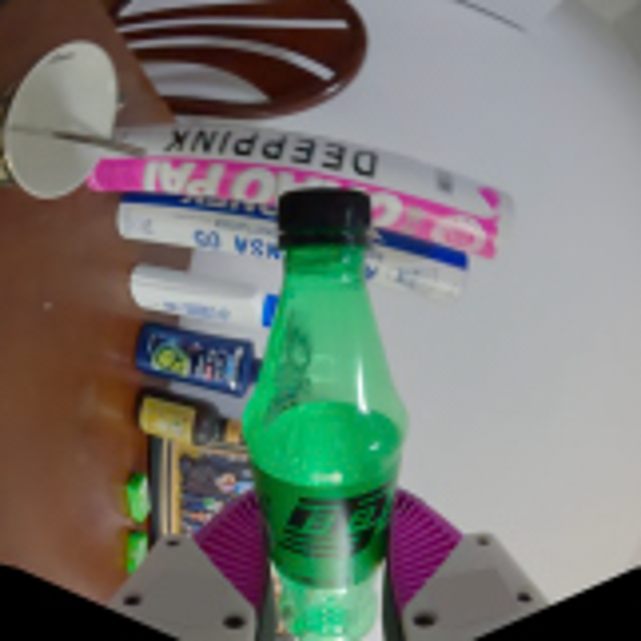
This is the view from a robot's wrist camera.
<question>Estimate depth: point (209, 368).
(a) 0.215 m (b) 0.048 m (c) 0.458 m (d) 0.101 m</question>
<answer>c</answer>
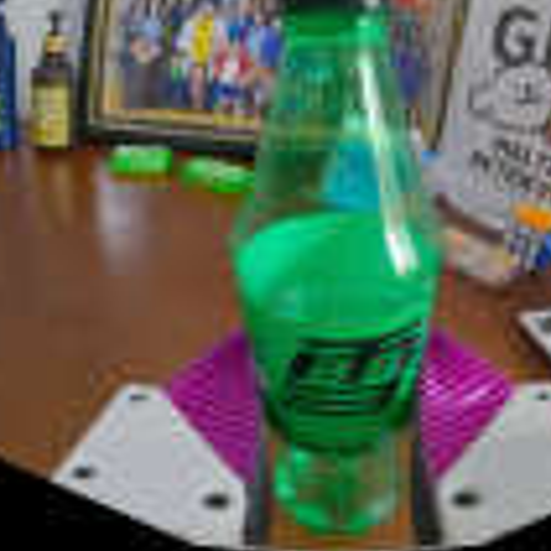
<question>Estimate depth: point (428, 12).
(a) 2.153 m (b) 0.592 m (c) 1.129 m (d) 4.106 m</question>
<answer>b</answer>
